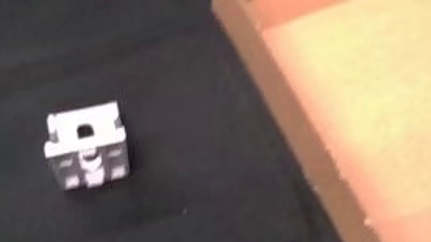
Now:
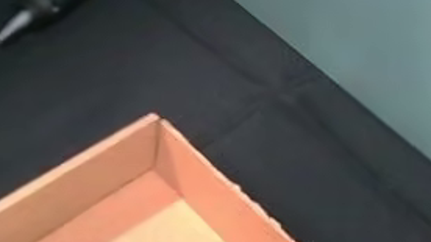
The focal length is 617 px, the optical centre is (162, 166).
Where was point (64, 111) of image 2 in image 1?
out of view
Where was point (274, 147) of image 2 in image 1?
out of view
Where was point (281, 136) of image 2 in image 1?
out of view
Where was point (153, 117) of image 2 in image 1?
out of view
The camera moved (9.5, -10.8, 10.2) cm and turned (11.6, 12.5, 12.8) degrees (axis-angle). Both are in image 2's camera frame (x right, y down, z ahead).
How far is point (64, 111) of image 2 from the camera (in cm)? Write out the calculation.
In image 1: out of view, so can't triangulate
Depth ≈ 35.0 cm
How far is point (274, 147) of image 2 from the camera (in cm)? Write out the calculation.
In image 1: out of view, so can't triangulate
Depth ≈ 34.7 cm
